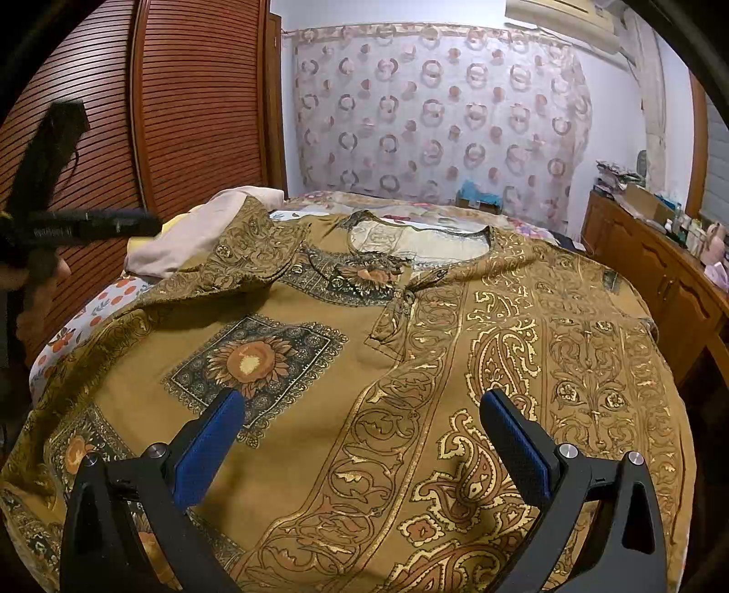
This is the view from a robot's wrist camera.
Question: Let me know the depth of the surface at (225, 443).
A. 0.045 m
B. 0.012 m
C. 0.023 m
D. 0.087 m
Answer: D. 0.087 m

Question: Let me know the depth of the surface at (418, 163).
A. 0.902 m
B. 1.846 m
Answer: B. 1.846 m

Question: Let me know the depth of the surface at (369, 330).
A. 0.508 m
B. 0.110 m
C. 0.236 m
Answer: C. 0.236 m

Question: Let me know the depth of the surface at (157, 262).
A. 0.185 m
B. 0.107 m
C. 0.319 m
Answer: C. 0.319 m

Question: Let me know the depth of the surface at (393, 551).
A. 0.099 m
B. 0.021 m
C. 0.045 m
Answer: A. 0.099 m

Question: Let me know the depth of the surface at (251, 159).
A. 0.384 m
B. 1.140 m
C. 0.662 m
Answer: B. 1.140 m

